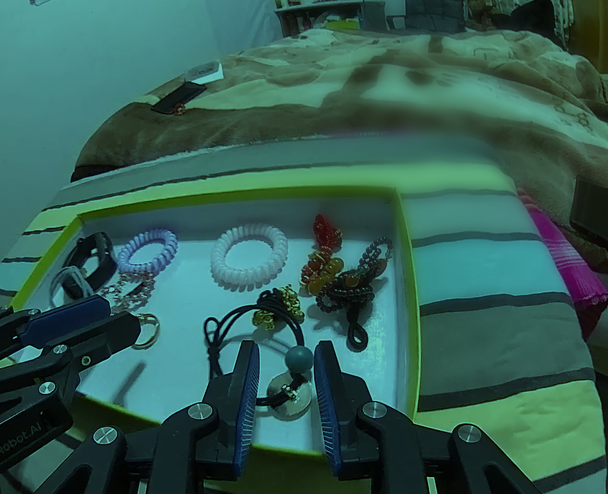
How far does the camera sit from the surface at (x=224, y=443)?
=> 6 cm
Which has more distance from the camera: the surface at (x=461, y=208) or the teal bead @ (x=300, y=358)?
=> the surface at (x=461, y=208)
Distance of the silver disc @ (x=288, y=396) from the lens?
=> 13 cm
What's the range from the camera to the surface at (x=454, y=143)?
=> 27 cm
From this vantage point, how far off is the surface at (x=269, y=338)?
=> 16 cm
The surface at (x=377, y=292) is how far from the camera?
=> 17 cm
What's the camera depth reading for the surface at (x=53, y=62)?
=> 90 cm
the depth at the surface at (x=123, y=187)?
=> 33 cm
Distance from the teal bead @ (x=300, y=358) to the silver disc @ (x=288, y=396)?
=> 2 cm
